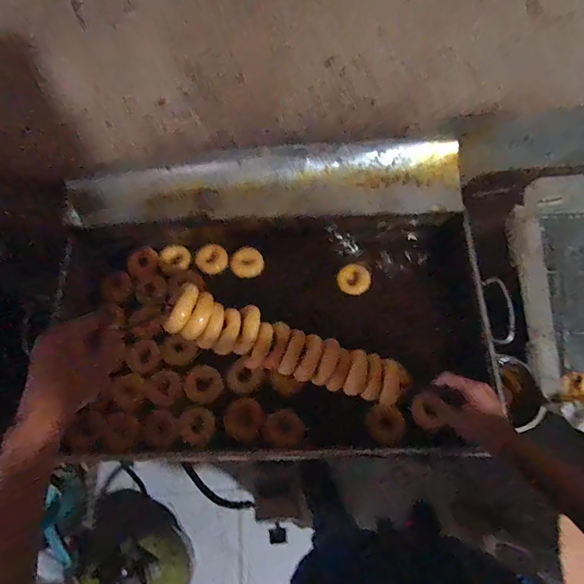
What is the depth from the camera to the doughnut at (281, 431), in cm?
75.6
